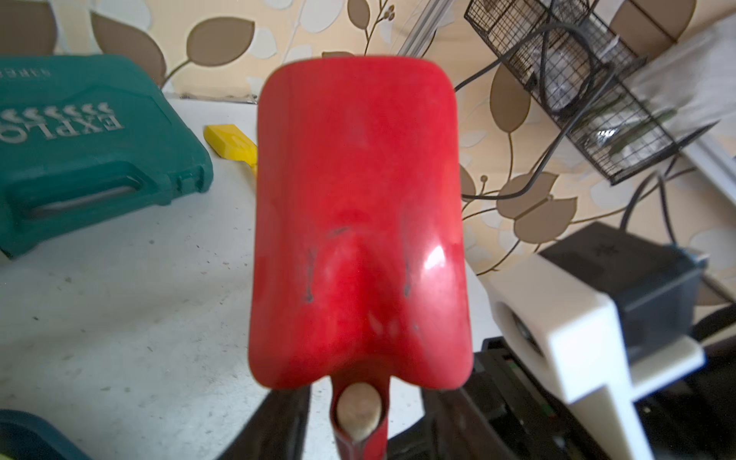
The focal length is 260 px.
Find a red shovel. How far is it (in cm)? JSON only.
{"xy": [358, 315], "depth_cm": 7.7}
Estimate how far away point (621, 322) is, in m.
0.071
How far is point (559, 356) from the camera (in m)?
0.071
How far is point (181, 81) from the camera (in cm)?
44.1
